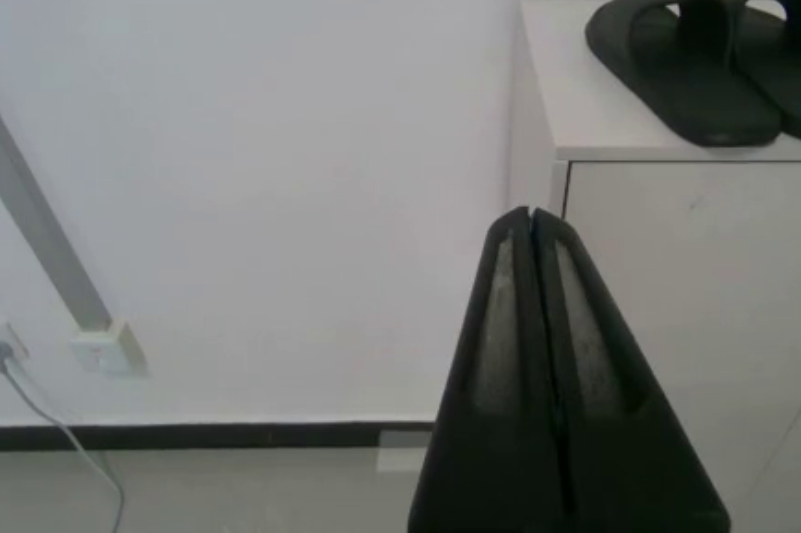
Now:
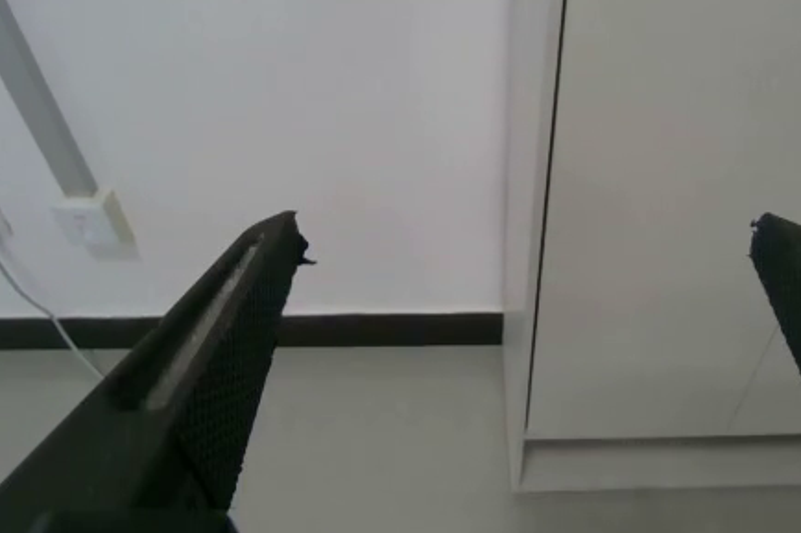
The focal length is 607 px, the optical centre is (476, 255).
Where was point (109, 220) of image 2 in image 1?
[123, 350]
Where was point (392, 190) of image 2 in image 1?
[392, 324]
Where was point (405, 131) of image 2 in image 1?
[405, 277]
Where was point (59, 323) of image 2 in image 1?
[69, 430]
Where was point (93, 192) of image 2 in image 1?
[107, 325]
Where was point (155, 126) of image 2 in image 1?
[169, 273]
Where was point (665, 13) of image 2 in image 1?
[644, 296]
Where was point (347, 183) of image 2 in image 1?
[350, 318]
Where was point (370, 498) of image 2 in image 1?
out of view
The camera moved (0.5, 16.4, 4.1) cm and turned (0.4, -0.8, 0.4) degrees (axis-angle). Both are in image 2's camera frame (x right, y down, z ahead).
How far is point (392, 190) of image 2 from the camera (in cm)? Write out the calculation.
Match in image 1: (392, 324)
Lens distortion: small
Without the rotation = (392, 324) rotated by (-0.4, 0.8, -0.4) degrees = (401, 329)
Parallax in y = 329 - 190 = 139 px
Pixels from centre = 329 - 255 = 74 px
Depth = (focal length * move down - pixels from centre * move ahead) / parallax = (607 * 16.4 - 74 * 4.1) / 139 = (9954.8 - 303.4) / 139 = 9651.4 / 139 = 69.4 cm
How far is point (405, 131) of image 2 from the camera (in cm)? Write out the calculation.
Match in image 1: (405, 277)
Lens distortion: small
Without the rotation = (405, 277) rotated by (-0.4, 0.8, -0.4) degrees = (414, 282)
Parallax in y = 282 - 131 = 151 px
Pixels from centre = 282 - 255 = 27 px
Depth = (focal length * move down - pixels from centre * move ahead) / parallax = (607 * 16.4 - 27 * 4.1) / 151 = (9954.8 - 110.7) / 151 = 9844.1 / 151 = 65.2 cm
